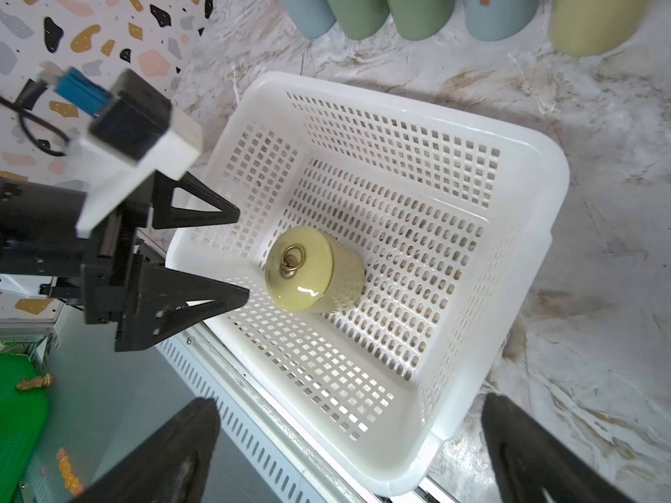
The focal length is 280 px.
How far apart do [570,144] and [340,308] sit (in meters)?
0.28

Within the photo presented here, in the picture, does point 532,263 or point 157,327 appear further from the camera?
point 157,327

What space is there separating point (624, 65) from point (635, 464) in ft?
1.09

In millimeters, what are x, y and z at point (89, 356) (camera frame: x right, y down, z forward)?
(-481, 194, 586)

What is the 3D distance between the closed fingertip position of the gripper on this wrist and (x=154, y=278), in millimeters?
150

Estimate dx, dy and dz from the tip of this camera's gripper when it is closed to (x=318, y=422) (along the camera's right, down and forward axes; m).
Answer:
(-0.019, 0.077, 0.131)

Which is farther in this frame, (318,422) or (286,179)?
(286,179)

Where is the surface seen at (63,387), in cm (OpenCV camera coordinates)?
(-54.8, 25.8, 60.6)

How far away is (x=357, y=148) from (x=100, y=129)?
0.25m

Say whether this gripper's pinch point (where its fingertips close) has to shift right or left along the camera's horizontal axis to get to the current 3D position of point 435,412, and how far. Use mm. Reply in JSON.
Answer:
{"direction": "right", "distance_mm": 62}

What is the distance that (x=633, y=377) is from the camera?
214 mm

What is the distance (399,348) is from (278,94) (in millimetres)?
312

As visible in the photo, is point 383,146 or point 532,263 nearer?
point 532,263

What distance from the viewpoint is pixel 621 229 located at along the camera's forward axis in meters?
0.23

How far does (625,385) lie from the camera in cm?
21.5

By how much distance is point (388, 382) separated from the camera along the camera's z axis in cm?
29.6

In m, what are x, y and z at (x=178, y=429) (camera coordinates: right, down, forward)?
(-0.043, 0.046, 0.081)

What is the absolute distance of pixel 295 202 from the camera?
16.19 inches

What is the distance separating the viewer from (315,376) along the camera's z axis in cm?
27.1

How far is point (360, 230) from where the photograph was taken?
0.35m

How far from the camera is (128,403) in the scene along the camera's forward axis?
50.1 cm

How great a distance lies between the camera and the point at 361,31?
1.342 ft

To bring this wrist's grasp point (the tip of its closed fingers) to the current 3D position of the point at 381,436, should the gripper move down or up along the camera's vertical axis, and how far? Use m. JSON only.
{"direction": "down", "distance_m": 0.089}

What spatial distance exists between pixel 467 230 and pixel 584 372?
15.2 centimetres

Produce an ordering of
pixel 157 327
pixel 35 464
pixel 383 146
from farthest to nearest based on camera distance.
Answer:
1. pixel 35 464
2. pixel 383 146
3. pixel 157 327

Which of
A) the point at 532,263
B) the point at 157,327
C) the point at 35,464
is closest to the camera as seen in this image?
the point at 532,263

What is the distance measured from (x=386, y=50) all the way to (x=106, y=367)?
0.70 metres
